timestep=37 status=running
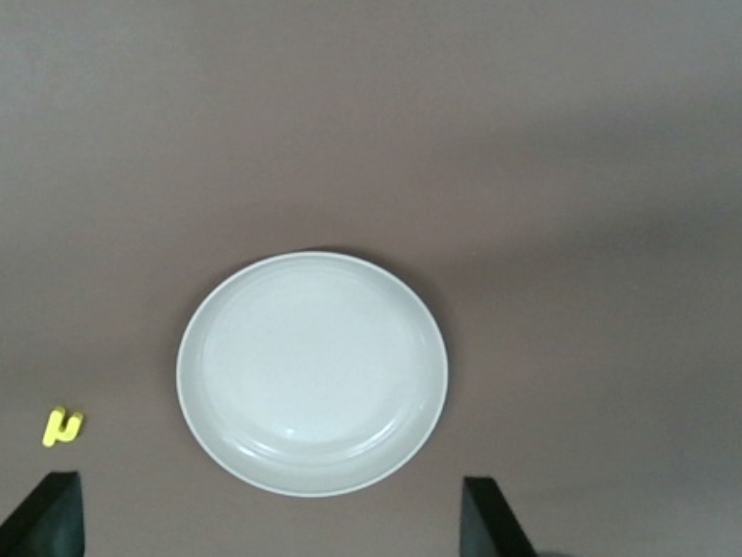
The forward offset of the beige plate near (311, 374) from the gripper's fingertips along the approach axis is 0.324 m.
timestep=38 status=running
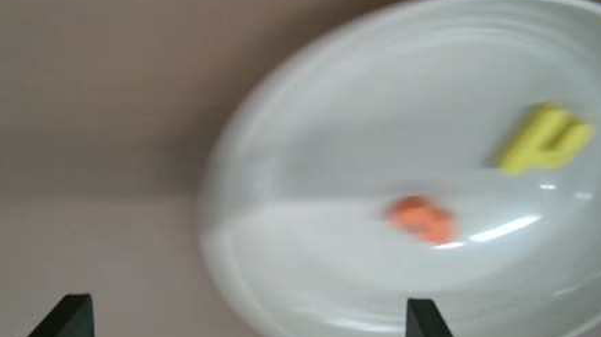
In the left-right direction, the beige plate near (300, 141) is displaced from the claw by 0.016 m right.
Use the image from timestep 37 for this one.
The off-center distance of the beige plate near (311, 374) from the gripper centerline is 0.007 m right.
